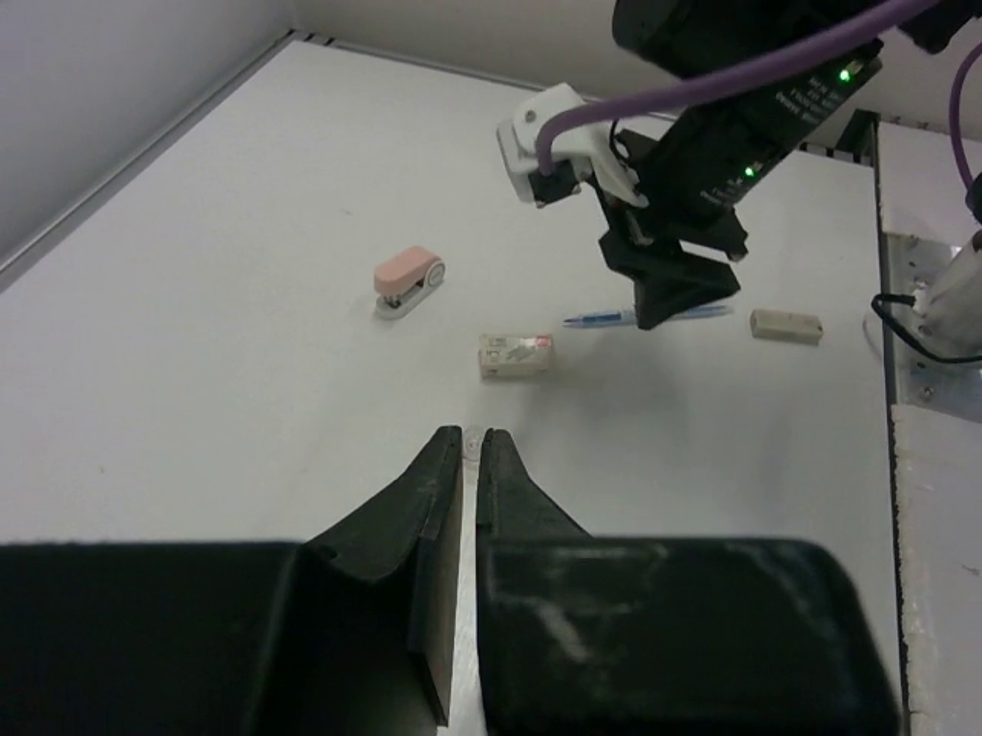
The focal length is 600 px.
Input: Point to a white block, then give the depth in inches.
Output: <517, 353>, 17.6 in
Input: How far does the pen lie from the point of view of this shot? Reply in plain English.
Output: The depth of the pen is 19.3 in.
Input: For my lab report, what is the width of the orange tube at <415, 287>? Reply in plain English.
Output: This image doesn't seem to have an orange tube in it.
